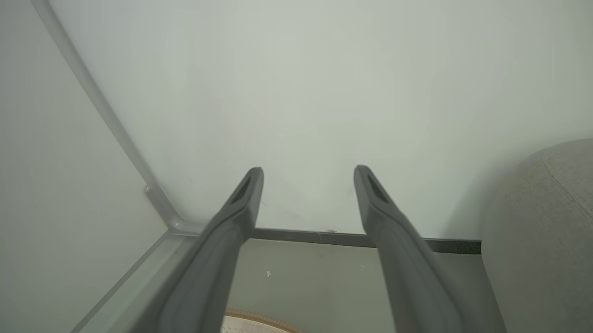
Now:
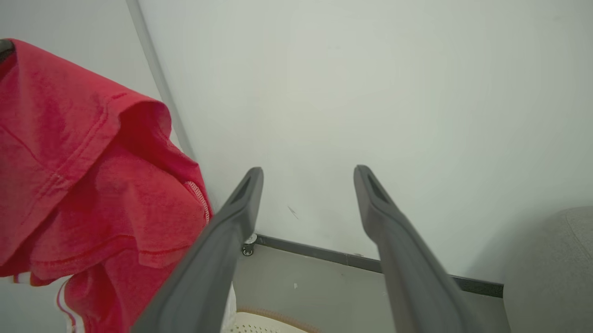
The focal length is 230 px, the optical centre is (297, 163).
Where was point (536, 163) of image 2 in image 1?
[504, 105]
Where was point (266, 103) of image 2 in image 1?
[201, 75]
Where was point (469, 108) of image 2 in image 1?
[426, 50]
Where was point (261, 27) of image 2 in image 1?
out of view
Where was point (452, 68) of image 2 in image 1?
[402, 1]
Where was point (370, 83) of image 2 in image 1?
[312, 33]
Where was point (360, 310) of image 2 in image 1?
[339, 289]
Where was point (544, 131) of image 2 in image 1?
[510, 66]
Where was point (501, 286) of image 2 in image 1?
[478, 242]
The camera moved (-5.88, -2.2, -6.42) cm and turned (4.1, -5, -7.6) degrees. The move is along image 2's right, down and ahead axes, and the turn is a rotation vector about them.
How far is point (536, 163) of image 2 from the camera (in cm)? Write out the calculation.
Match in image 1: (504, 105)
Lens distortion: too large to triangulate
Estimated depth ≈ 38.7 cm
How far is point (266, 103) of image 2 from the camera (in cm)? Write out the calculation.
Match in image 1: (201, 75)
Lens distortion: small
Without the rotation = (201, 75) rotated by (-4.1, 5, 7.6) degrees = (236, 86)
Shift in x = 236 - 266 = -30 px
Pixels from centre = 236 - 297 = -61 px
Depth = (focal length * move right - pixels from centre * move ahead) / shift = (230 * (-5.88) - (-61) * (-6.42)) / (-30) = (-1352.4 - 391.62) / (-30) = -1744.02 / (-30) = 58.1 cm
